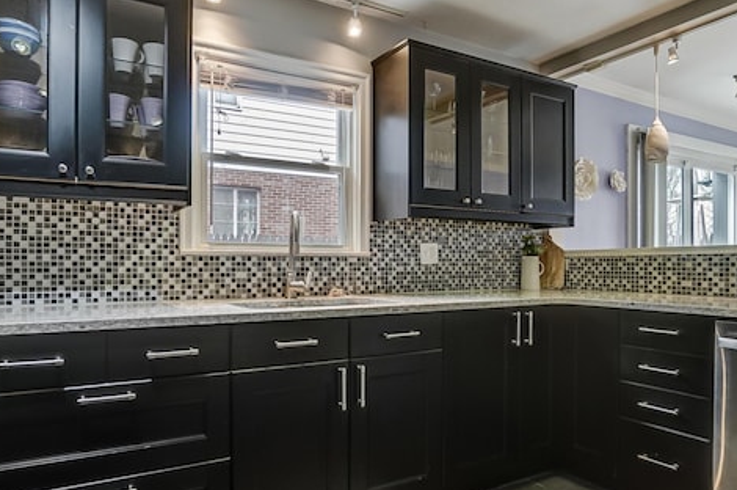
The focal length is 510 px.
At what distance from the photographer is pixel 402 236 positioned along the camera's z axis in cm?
302

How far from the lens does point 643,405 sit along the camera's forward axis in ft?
7.65

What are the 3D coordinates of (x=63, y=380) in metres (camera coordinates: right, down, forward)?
(-0.94, 0.42, 1.52)

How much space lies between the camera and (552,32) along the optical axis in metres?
3.22

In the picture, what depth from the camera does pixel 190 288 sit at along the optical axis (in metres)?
2.34

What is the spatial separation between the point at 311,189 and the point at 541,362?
1521mm

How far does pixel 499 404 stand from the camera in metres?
2.48

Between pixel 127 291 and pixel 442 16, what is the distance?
7.43ft

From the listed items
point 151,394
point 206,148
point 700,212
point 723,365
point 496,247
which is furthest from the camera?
point 700,212

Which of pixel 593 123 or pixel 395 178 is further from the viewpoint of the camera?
pixel 593 123

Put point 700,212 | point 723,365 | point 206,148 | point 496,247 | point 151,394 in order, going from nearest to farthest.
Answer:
point 151,394 → point 723,365 → point 206,148 → point 496,247 → point 700,212

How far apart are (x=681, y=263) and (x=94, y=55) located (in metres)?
3.02

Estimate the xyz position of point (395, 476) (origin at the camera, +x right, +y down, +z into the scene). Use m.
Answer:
(0.12, 0.99, 2.15)

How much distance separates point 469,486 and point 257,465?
1.10 metres

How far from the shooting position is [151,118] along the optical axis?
2.04 metres

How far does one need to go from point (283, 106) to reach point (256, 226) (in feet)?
2.16

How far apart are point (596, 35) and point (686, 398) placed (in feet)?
7.32

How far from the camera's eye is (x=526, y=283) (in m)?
3.49

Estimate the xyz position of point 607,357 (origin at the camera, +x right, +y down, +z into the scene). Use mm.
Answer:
(1158, 547, 2490)

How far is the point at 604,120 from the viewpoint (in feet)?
13.3

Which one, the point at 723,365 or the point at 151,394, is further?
the point at 723,365

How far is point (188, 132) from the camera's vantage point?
209 cm

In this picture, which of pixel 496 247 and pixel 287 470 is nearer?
pixel 287 470
